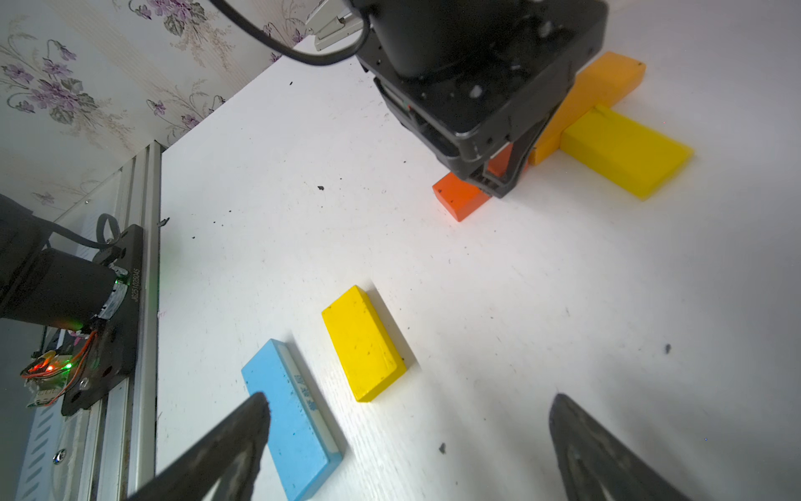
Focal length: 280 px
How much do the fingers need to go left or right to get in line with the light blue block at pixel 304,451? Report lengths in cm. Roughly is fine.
5 cm to the left, roughly.
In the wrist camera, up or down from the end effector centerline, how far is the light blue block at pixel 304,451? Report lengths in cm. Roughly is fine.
I'd say 7 cm down.
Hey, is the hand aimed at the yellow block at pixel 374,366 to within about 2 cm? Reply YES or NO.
NO
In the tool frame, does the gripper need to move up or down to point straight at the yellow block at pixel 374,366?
It's down.
